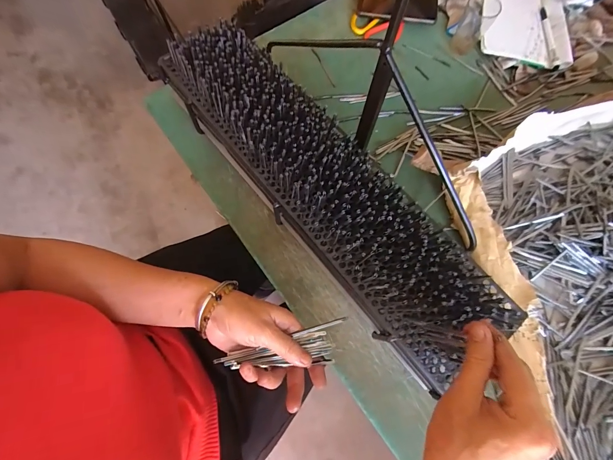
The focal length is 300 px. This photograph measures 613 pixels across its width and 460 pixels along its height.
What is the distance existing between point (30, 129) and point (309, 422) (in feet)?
5.36

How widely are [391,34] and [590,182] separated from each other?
45.6cm

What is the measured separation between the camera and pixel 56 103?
4.344 ft

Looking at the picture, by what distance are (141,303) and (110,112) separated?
1.34 m

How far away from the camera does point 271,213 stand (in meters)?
0.48

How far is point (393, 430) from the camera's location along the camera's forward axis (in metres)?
0.38

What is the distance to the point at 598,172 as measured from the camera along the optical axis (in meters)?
0.49

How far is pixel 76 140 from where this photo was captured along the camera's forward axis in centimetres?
126.0

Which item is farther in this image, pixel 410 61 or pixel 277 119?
pixel 410 61

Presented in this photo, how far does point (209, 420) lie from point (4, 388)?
236 millimetres

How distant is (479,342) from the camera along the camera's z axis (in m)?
0.24

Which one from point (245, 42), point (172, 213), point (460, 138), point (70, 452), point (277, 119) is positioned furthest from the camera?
point (172, 213)

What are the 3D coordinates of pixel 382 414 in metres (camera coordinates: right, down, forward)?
(0.100, 0.243, 0.391)

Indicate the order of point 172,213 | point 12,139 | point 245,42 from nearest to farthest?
1. point 245,42
2. point 172,213
3. point 12,139

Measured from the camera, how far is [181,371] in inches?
14.59

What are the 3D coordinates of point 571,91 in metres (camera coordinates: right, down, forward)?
(0.513, -0.269, 0.575)

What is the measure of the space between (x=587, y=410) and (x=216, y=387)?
49.5 centimetres

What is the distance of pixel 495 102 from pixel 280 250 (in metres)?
0.50

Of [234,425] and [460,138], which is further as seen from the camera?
[460,138]

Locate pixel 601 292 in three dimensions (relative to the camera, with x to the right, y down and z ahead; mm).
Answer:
(427, 91, 430)

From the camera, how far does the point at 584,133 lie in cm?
53.6

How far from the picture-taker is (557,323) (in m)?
0.43

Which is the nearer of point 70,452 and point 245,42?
point 70,452
